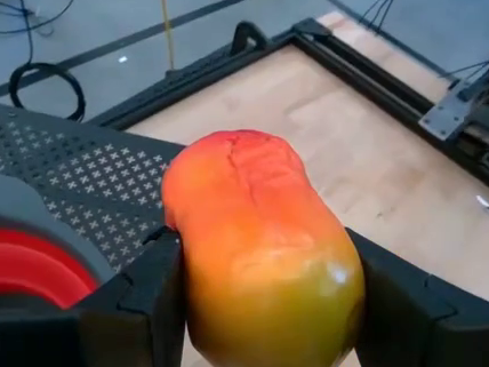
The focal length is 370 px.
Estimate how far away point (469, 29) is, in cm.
261.4
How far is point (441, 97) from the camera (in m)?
0.683
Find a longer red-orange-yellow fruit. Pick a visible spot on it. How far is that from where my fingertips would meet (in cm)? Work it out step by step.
Where the fingertips would meet: pixel (263, 241), depth ≈ 11.0 cm
Longer red-orange-yellow fruit: pixel (275, 273), depth ≈ 7.5 cm
Forward = object depth − fingertip depth = 7.5 − 11.0 = -3.5 cm
Right of the fingertips ≈ -0.1 cm
Down from the fingertips ≈ 0.1 cm
Straight-line distance = √(forward² + right² + down²) = √((-3.5)² + (-0.1)² + 0.1²) = 3.5 cm
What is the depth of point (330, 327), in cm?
7.6
